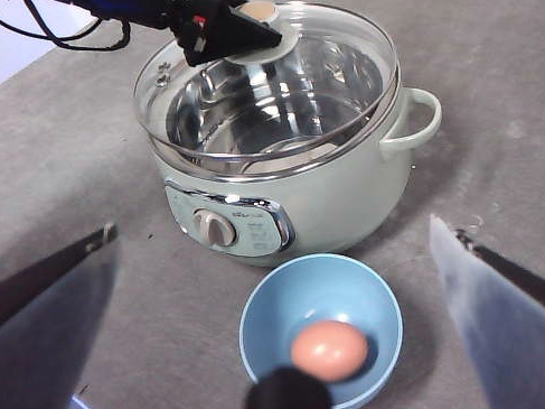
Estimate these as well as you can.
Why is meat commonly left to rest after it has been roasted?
Resting allows the juices to redistribute, so that the meat remains moist when it is carved.

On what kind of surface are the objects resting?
The objects are resting on a plain grey surface.

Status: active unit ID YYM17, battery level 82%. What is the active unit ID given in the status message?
The active unit ID is YYM17.

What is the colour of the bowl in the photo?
Light blue

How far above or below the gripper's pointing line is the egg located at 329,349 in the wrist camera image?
down: 0.206m

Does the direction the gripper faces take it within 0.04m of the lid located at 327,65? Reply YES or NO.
NO

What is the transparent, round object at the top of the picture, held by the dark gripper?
A glass lid

